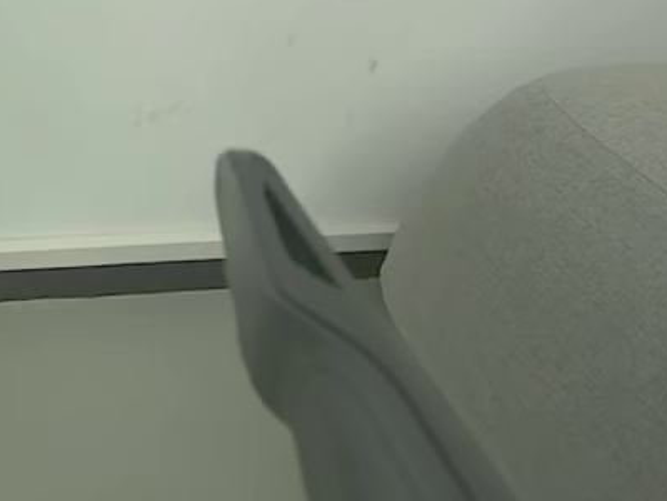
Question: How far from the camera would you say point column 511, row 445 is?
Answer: Roughly 62.1cm.

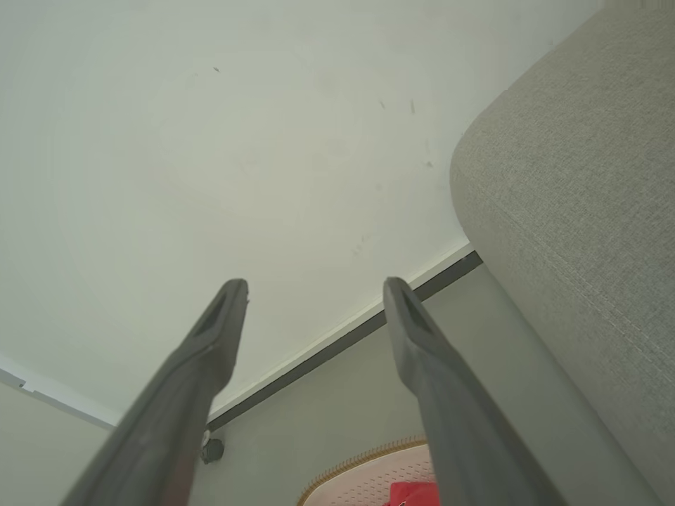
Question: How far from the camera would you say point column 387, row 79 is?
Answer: Roughly 53.3cm.

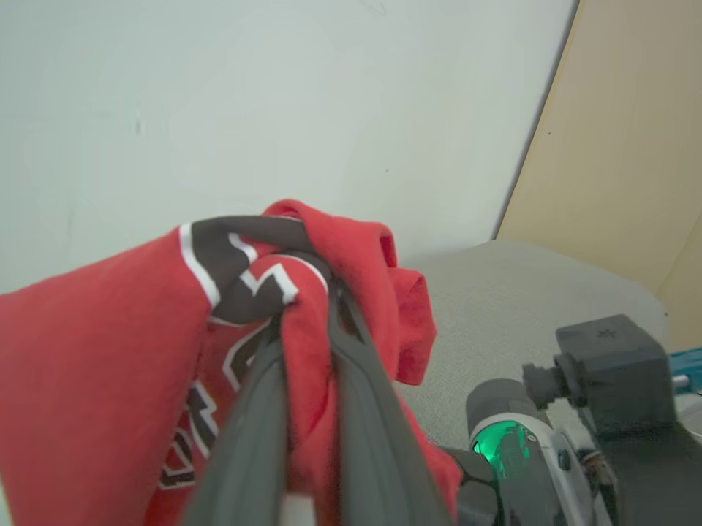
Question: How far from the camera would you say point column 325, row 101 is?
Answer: Roughly 64.8cm.

